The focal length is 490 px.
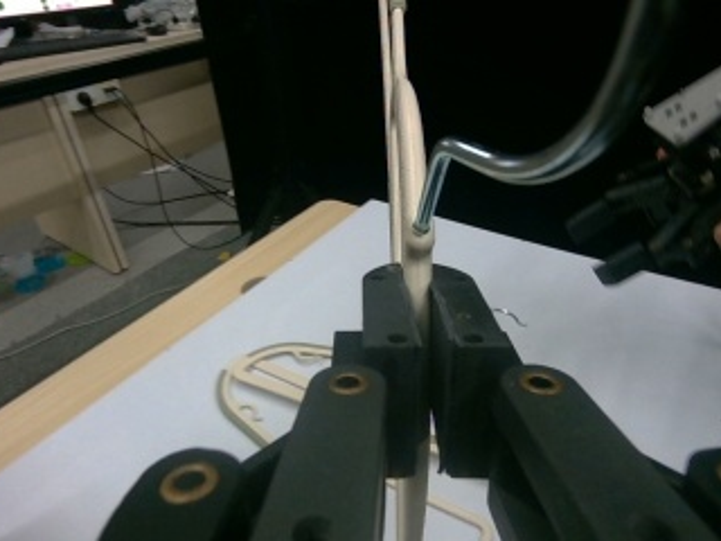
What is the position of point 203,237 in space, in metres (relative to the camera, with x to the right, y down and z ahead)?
(-0.638, -0.133, 2.013)

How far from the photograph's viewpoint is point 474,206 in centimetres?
114.1

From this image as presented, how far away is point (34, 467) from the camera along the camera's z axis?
417mm

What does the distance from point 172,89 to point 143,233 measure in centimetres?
65.5

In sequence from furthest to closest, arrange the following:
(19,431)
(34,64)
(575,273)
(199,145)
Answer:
1. (199,145)
2. (34,64)
3. (575,273)
4. (19,431)

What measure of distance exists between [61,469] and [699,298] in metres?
0.670

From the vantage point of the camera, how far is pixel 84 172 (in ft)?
5.206

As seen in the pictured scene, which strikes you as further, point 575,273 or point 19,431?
point 575,273

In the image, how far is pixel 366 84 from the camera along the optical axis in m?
1.286

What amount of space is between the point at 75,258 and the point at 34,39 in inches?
30.46

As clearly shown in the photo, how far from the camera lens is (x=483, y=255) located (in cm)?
64.0

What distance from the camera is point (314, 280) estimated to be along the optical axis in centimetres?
61.6

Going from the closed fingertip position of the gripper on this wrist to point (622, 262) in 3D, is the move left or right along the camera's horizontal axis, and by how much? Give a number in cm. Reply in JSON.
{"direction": "right", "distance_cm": 19.2}

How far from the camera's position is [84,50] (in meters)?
1.378

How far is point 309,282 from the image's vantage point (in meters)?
0.611

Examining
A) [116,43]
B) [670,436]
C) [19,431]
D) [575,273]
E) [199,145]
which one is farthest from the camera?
[199,145]

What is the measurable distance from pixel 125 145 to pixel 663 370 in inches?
66.59

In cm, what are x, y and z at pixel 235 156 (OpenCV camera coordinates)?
(-38.8, -35.4, 153.1)

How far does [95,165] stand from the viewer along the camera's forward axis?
5.303 ft

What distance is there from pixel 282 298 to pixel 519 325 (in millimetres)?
274

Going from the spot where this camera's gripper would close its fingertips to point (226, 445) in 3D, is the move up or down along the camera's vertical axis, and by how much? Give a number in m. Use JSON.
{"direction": "down", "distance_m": 0.144}

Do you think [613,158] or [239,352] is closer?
[239,352]

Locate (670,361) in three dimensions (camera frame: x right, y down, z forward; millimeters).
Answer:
(309, 91, 476)

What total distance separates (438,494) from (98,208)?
165.5 centimetres

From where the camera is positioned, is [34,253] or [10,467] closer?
[10,467]

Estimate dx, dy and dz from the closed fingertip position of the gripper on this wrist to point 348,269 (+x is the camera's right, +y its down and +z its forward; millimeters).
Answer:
(-28, -9, 517)

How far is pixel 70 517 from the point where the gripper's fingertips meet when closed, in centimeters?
40.0
